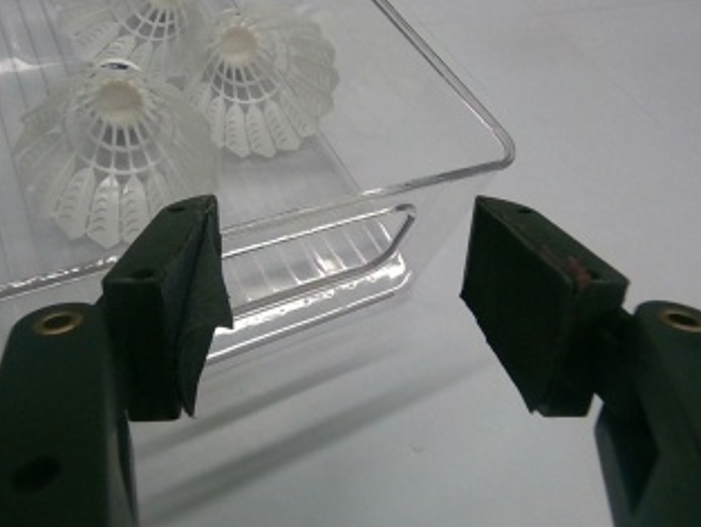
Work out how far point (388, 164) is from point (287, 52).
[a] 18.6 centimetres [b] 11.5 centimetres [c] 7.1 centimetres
[c]
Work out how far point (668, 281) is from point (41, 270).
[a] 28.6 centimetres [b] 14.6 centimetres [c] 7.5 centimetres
[a]
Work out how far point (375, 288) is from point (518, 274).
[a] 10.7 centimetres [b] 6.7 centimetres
[a]
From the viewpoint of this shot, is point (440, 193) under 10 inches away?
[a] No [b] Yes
[b]
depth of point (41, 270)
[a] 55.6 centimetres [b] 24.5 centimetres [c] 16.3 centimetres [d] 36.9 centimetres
[c]
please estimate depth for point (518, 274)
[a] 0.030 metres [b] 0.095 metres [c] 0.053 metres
[b]
